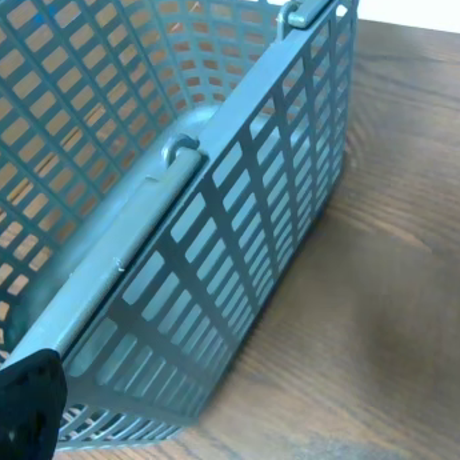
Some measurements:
Q: What is the forward (approach-axis) distance from the jaw tips to the basket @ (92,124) (inches)?
A: 15.0 inches
Q: In order to align with the basket, should the arm translate left or right?
A: left
